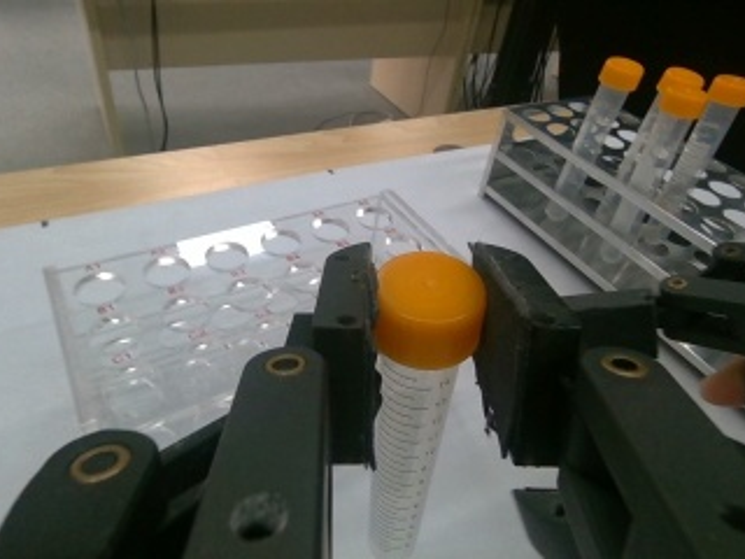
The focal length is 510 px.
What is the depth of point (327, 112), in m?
2.067
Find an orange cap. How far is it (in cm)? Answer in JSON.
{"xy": [427, 306], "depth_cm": 8.9}
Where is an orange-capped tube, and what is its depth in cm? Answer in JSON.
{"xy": [420, 338], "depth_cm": 8.5}
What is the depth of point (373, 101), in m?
2.205
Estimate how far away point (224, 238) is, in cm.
21.4
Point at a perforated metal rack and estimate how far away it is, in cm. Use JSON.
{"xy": [734, 210], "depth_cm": 28.4}
